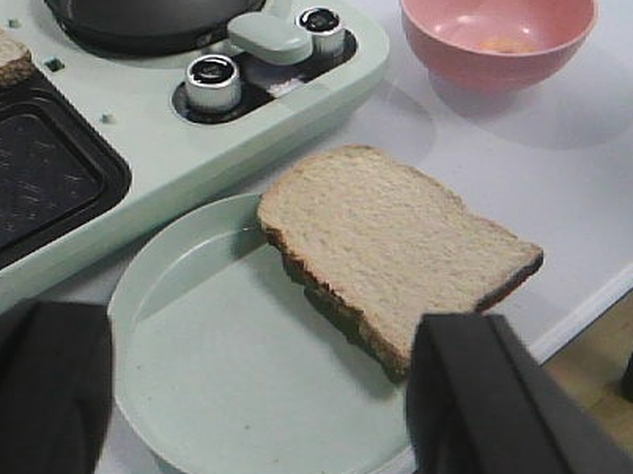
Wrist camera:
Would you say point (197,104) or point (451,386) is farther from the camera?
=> point (197,104)
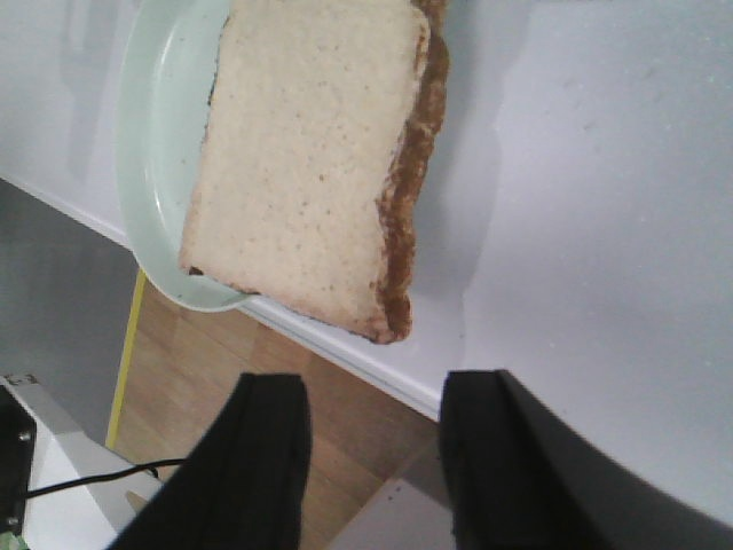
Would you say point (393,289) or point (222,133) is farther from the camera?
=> point (222,133)
